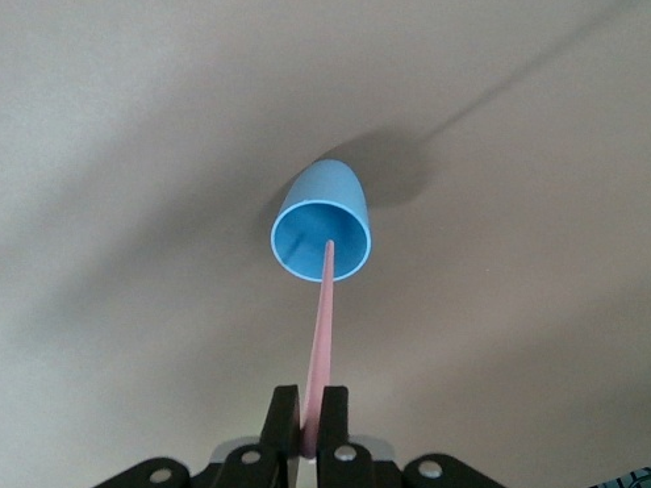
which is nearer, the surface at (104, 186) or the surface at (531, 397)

The surface at (104, 186).

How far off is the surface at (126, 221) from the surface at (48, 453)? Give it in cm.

45 cm.

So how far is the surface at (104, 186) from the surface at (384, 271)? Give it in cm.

30 cm.

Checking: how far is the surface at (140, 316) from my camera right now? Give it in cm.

60 cm.

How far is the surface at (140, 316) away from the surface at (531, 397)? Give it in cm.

49 cm.

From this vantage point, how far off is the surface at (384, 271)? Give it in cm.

54 cm.

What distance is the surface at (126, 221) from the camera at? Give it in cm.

53 cm.

